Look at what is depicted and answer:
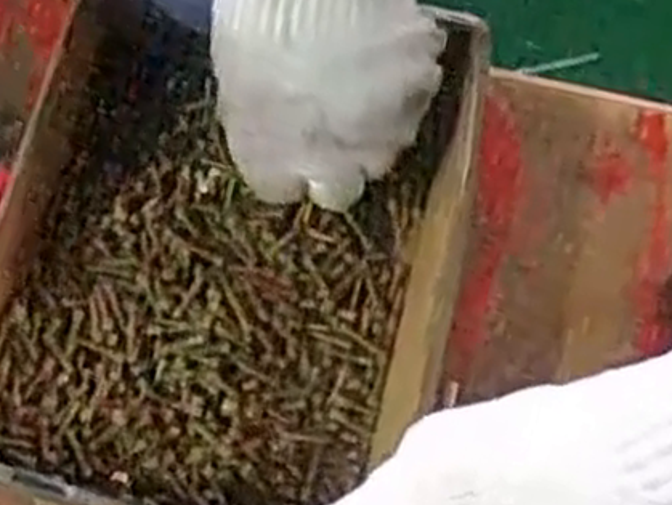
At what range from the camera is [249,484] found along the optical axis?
52.6 cm

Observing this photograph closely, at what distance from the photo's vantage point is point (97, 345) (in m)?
0.542

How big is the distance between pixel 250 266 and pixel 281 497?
106 mm

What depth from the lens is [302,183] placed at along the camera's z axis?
0.528 metres

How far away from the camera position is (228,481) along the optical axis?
52.3 centimetres

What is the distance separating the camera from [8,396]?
522mm

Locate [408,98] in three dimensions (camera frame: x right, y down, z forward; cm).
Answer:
(3.0, -6.3, 51.0)

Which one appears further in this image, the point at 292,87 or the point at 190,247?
the point at 190,247

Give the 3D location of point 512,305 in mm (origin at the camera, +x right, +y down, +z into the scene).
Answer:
(82, 25, 587)

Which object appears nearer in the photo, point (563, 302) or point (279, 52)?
point (279, 52)

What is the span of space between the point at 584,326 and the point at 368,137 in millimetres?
150

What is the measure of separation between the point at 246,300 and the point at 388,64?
130mm

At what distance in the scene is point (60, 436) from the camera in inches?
20.47

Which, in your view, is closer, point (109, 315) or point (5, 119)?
point (109, 315)

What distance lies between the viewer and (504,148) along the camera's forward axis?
0.608m

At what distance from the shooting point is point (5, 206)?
538 mm

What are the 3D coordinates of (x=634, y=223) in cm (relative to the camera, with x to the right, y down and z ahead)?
(14.2, -1.4, 60.3)

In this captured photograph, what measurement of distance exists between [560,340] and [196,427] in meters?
0.174

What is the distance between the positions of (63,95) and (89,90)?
0.043 ft

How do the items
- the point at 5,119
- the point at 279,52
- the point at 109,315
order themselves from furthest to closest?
the point at 5,119 > the point at 109,315 > the point at 279,52

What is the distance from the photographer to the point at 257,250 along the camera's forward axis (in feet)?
1.857

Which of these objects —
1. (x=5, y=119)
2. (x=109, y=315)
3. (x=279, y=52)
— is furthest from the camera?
(x=5, y=119)

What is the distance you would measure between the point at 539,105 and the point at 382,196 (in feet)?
0.319
